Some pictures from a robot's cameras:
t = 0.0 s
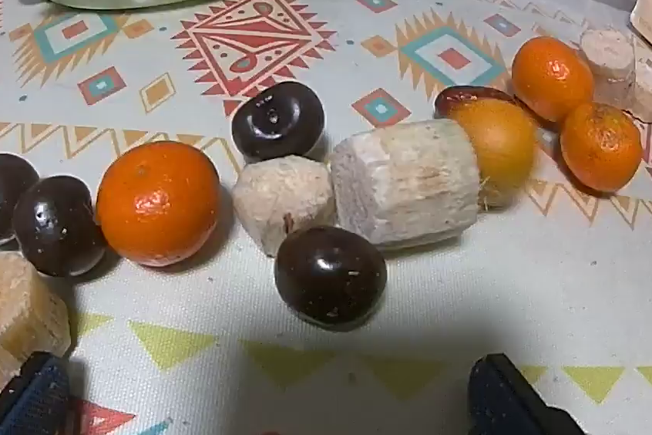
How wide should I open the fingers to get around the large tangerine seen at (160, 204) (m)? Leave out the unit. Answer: 0.033
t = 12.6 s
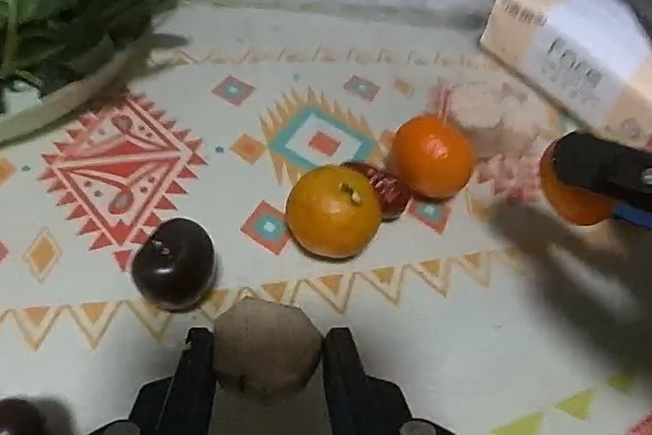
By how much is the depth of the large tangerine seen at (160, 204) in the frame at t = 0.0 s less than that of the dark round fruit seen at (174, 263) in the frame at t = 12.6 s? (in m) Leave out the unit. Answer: 0.028
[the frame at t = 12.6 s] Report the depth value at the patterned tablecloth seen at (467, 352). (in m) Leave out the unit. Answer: 0.157
